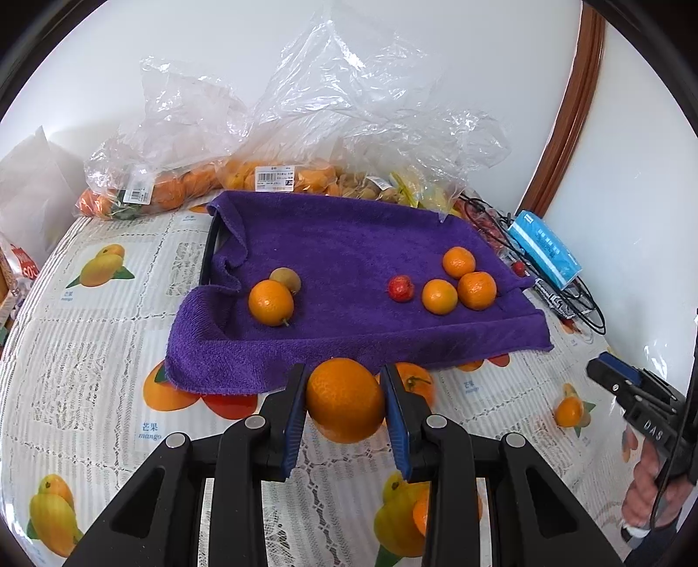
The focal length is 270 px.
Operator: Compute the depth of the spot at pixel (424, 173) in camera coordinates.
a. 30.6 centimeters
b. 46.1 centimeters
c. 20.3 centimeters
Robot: a. 30.6 centimeters
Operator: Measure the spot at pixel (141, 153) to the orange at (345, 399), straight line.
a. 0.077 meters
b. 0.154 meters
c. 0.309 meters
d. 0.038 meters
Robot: c. 0.309 meters
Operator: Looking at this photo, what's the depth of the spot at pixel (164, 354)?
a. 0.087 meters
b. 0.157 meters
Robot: b. 0.157 meters
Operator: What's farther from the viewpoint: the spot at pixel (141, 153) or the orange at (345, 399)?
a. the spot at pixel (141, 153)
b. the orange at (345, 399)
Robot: a. the spot at pixel (141, 153)
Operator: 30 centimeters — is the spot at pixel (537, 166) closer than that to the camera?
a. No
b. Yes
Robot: a. No
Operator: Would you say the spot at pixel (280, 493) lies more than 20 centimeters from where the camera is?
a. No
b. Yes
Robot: a. No
